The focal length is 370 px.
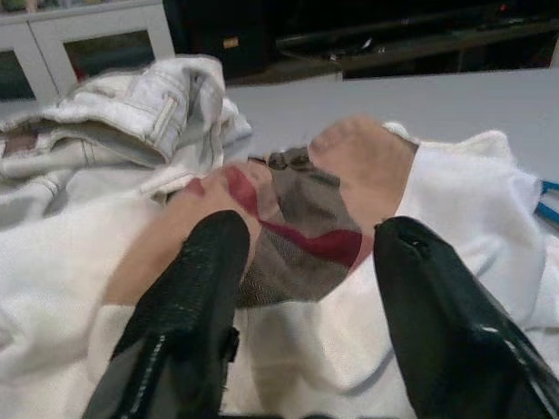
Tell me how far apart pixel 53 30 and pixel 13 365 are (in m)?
1.141

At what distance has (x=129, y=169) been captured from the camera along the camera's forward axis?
338 mm

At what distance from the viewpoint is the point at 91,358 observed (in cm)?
11.5

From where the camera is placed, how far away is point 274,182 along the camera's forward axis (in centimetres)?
19.6

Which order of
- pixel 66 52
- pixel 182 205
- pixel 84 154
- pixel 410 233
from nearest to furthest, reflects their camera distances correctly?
pixel 410 233
pixel 182 205
pixel 84 154
pixel 66 52

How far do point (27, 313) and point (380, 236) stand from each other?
0.117 metres

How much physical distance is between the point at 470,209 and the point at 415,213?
25 mm

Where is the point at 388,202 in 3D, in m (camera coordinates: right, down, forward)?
(0.056, -0.004, 0.190)

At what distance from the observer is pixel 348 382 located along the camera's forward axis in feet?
0.424

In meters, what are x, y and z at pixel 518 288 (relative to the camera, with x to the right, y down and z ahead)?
(0.105, 0.035, 0.160)

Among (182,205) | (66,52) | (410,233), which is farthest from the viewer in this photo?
(66,52)

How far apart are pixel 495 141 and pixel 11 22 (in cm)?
115.7

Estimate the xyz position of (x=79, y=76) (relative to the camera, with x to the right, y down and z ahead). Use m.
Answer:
(-0.596, -0.396, 1.081)

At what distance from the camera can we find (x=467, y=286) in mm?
68

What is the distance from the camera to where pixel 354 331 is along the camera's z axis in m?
0.138

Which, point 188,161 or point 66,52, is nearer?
point 188,161

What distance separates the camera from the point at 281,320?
0.130 m

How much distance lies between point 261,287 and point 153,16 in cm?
113.0

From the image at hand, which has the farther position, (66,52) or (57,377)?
(66,52)

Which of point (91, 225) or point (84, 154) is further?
point (84, 154)

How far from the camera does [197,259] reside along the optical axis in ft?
0.250

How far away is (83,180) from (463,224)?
0.308 metres

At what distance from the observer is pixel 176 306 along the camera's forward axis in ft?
0.214
